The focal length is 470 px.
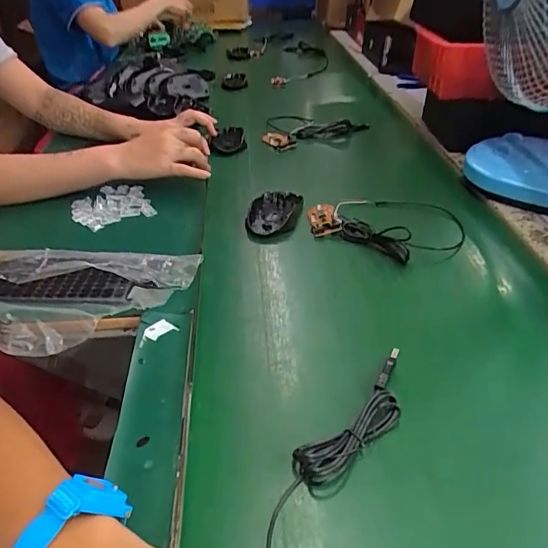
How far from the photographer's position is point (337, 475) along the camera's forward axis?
0.339 m

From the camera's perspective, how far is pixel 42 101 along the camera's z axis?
0.894 metres

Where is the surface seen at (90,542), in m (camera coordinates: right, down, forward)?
(-0.100, 0.146, 0.258)

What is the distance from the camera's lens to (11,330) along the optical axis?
0.469 m

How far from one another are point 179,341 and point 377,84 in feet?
3.598

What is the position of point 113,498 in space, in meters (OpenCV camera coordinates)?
(-0.096, 0.134, 0.284)

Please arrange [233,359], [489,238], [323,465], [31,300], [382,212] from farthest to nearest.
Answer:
[382,212] > [489,238] > [233,359] > [31,300] > [323,465]

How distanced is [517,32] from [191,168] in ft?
1.536

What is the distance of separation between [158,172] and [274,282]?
0.281 m

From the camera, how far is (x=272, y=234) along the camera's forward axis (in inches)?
24.33

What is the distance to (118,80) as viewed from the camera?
1055 mm

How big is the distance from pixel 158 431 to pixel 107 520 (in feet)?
0.322

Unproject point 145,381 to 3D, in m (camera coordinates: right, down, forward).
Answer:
(-0.113, 0.096, 0.420)

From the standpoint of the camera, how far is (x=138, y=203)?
26.56 inches

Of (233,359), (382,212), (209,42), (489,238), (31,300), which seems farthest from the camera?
(209,42)

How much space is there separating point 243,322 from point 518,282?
34.9cm

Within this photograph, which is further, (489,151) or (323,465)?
(489,151)

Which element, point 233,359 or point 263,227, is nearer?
point 233,359

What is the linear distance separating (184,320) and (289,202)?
27.7 centimetres

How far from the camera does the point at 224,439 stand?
1.953ft

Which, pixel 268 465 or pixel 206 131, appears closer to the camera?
pixel 268 465

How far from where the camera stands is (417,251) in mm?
578

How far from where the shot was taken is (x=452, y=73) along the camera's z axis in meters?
0.776
